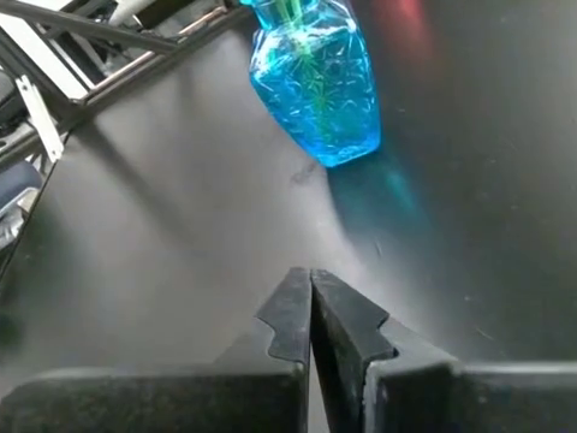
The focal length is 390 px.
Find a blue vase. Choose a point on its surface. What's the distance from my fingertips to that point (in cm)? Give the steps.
Where the fingertips would meet: at (315, 284), depth ≈ 10.9 cm
Blue vase: at (311, 77), depth ≈ 21.9 cm
Ahead = object depth - fingertip depth = 21.9 - 10.9 = 11.0 cm
Right of the fingertips ≈ 0.8 cm
Down from the fingertips ≈ -9.7 cm
Total distance = √(ahead² + right² + down²) = √(11.0² + 0.8² + (-9.7)²) = 14.7 cm
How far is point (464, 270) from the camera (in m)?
0.189
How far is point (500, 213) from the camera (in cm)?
20.0
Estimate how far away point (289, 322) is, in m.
0.072
